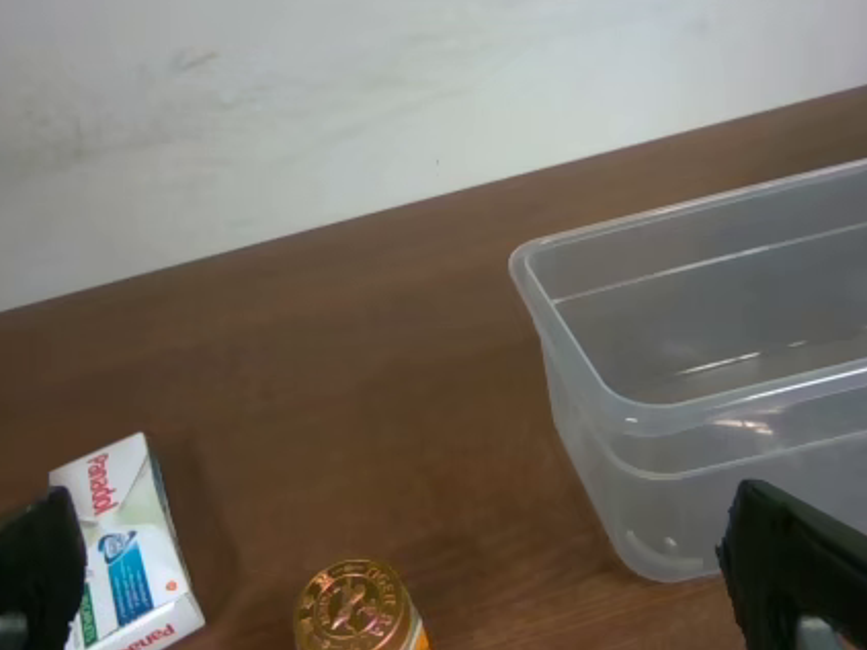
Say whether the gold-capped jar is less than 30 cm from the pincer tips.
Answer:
yes
